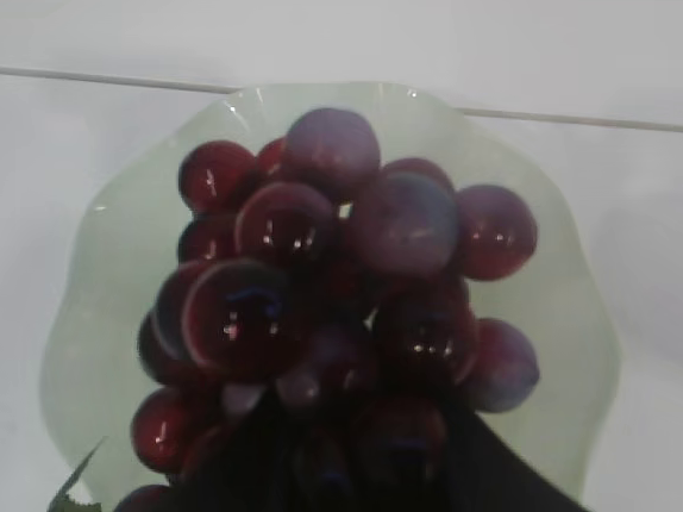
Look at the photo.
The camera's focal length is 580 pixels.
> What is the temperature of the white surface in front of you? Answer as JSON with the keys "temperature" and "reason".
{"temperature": null, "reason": "I can't tell the surface's temperature from a photo."}
> Say the depth of the plate @ (564, 324).
Approximately 27.6 cm.
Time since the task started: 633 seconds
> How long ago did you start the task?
633 seconds ago
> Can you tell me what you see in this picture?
A bunch of dark red grapes sits on a pale, wavy-edged plate on a white surface, with a dark shape at the bottom and a bit of something green at the lower left.
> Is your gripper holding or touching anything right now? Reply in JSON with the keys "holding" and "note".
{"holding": "unclear", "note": "A dark shape at the bottom edge overlaps the dark red grapes, but it is too dark to tell whether anything is gripped or touched."}
